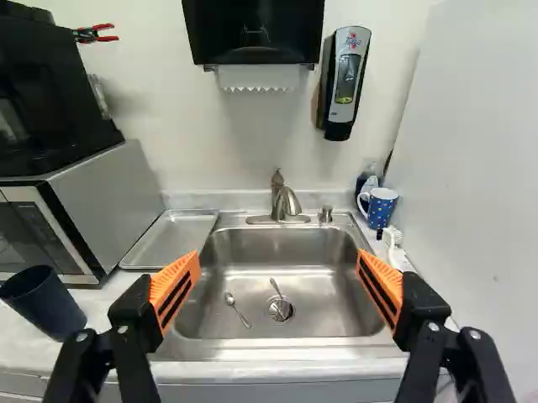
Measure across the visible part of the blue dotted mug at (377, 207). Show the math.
Physical size ≈ 11.7 cm
Edge pixels: (362, 213), (396, 202)
Apparent size = √((396 - 362)² + (213 - 202)²) = 36 px
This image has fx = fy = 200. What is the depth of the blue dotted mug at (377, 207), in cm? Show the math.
Depth = focal length × physical size / apparent size = 200 × 11.7 / 36 = 65.0 cm
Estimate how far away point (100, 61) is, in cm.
57.5
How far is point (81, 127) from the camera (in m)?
0.46
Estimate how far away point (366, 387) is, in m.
0.40
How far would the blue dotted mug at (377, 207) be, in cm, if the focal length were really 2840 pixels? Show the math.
Depth = focal length × physical size / apparent size = 2840 × 11.7 / 36 = 923.0 cm
